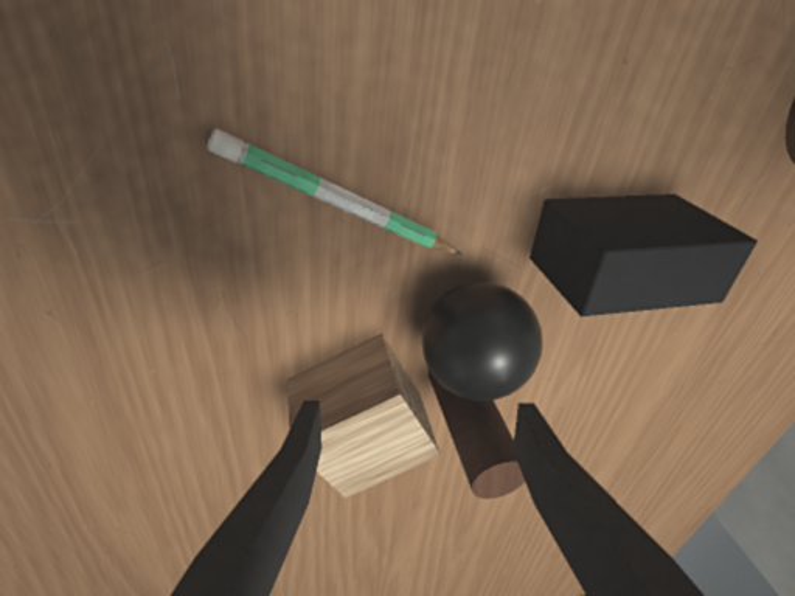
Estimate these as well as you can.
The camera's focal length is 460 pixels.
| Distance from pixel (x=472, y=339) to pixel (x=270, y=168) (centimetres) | 10.5 |
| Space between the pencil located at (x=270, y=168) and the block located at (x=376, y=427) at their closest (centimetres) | 5.6 |
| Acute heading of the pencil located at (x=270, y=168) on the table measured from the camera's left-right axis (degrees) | 31 |
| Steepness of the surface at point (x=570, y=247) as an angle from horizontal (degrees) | 90 |
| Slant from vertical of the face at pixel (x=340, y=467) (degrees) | 90 |
